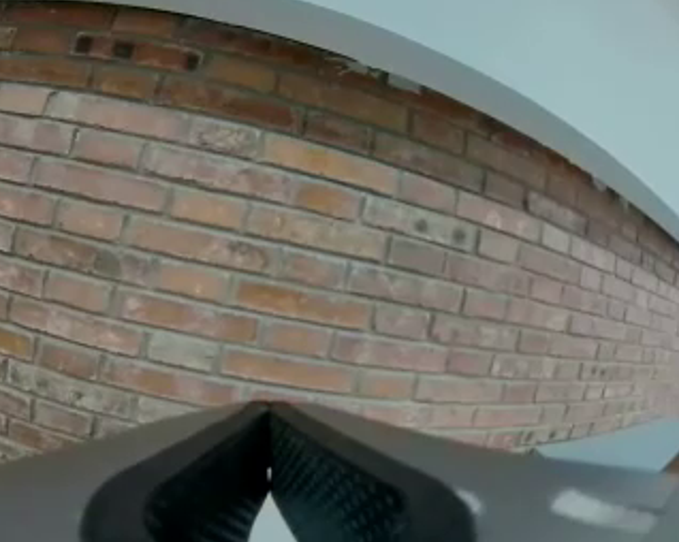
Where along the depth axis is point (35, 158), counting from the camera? around 33.7 centimeters
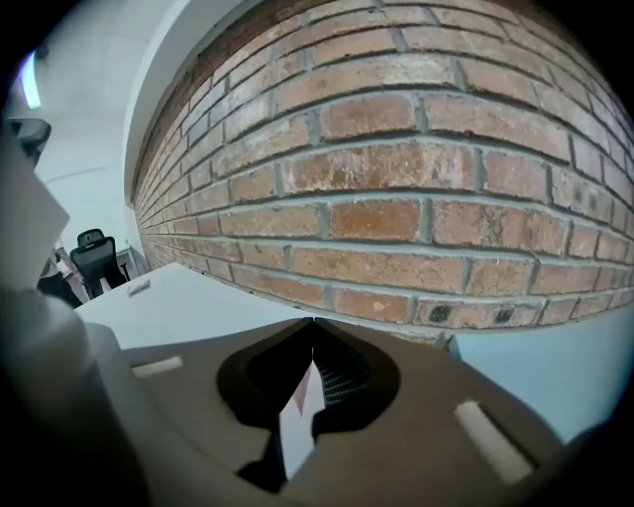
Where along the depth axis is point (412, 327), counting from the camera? around 17.1 centimeters
